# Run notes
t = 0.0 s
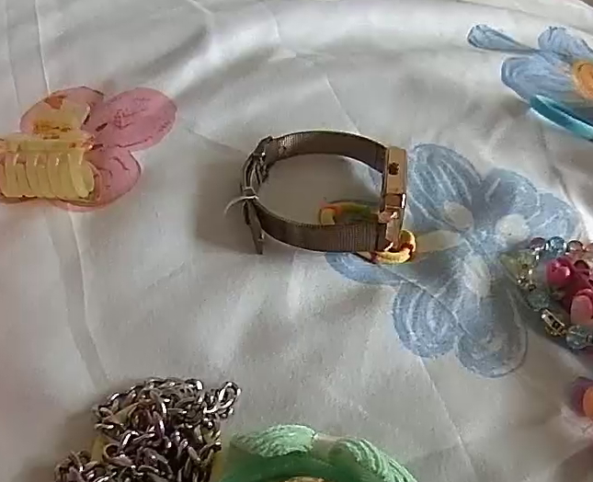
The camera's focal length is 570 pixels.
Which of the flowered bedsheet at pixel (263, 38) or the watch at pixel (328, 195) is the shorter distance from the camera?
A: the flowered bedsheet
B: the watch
B
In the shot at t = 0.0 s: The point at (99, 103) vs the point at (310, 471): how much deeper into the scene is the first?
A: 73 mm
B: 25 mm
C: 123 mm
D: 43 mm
C
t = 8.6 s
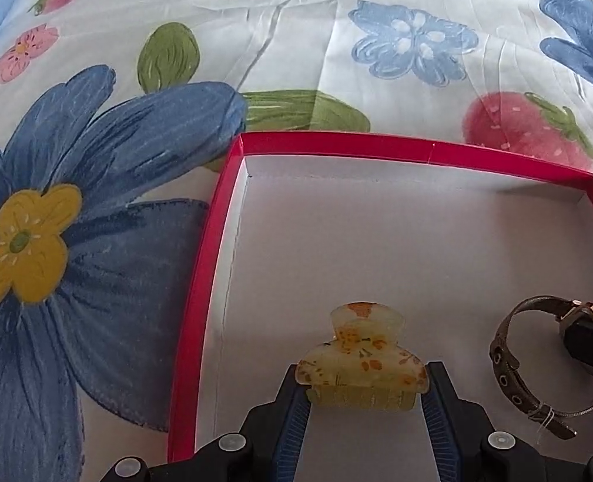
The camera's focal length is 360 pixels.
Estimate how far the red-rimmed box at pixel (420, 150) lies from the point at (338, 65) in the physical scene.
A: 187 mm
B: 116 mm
B
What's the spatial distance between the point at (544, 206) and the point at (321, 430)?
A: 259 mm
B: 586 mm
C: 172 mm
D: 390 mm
C
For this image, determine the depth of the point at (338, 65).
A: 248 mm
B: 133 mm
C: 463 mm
A
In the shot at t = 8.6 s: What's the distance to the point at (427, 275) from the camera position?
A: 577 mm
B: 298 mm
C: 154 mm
C
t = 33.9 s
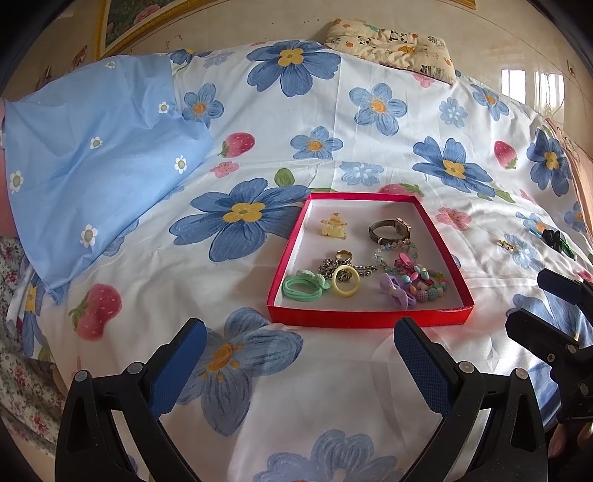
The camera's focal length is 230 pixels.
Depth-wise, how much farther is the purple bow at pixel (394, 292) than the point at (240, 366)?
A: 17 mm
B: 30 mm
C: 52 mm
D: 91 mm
C
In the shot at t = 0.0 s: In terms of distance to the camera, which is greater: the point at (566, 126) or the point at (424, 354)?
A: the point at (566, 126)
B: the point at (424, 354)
A
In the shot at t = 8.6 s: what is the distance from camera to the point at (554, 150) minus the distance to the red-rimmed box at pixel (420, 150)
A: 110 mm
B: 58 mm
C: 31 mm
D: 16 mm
C
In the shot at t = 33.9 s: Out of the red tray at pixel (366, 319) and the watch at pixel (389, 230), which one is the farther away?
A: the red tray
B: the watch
B
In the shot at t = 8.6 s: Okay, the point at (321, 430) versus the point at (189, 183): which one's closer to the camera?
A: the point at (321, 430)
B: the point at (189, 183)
A
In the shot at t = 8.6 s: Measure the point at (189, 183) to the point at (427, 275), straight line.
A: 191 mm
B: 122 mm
B
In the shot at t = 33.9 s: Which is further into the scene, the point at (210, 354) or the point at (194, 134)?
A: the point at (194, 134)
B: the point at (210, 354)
A
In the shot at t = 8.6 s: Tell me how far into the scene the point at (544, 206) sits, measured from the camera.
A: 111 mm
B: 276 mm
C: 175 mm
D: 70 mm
C
